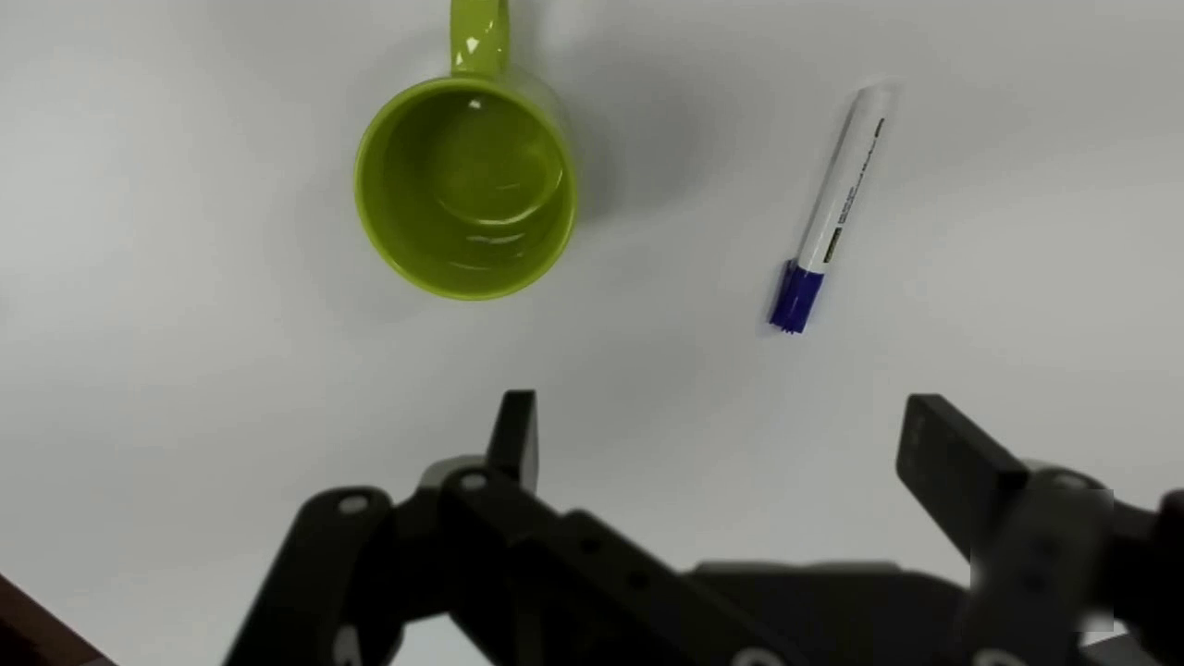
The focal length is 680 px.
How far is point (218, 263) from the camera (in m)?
0.370
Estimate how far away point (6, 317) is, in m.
0.382
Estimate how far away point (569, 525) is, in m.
0.096
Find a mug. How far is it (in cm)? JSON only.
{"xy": [466, 167], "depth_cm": 34.1}
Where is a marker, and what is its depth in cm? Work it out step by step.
Position in the image: (807, 266)
Edges: (782, 328), (883, 83)
Size in the image = √((883 - 782)² + (328 - 83)²) = 265 px
Physical size ≈ 13.3 cm
Depth = focal length · physical size / size in the image = 680 · 13.3 / 265 = 34.1 cm
